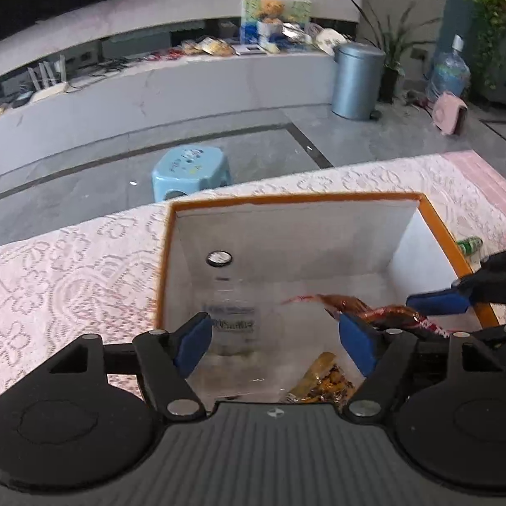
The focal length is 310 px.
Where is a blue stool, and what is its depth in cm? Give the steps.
Position in the image: (191, 171)
Endpoints: (151, 178), (228, 160)
Apparent size = √((228 - 151)² + (178 - 160)²) = 79 px
Physical size ≈ 24.4 cm
Depth = focal length · physical size / apparent size = 310 · 24.4 / 79 = 95.7 cm
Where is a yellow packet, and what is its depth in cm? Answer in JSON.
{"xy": [323, 378], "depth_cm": 22.8}
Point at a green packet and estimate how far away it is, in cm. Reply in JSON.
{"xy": [468, 244], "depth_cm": 34.3}
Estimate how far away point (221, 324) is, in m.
0.263
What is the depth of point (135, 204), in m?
1.006
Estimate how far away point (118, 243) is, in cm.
34.2
